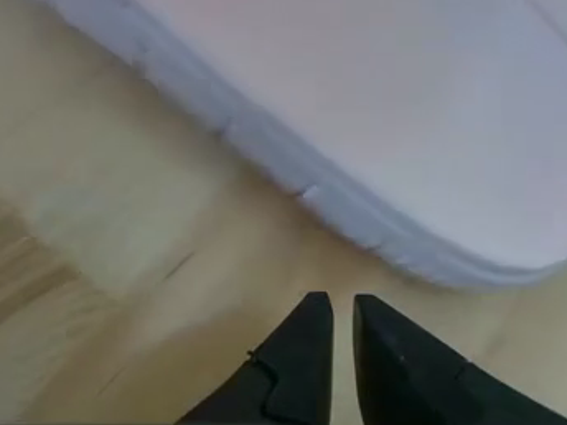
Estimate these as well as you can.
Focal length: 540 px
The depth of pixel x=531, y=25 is 18.2 cm.
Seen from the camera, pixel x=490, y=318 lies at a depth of 15.4 cm.
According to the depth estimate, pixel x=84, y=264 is 11.9 cm from the camera.
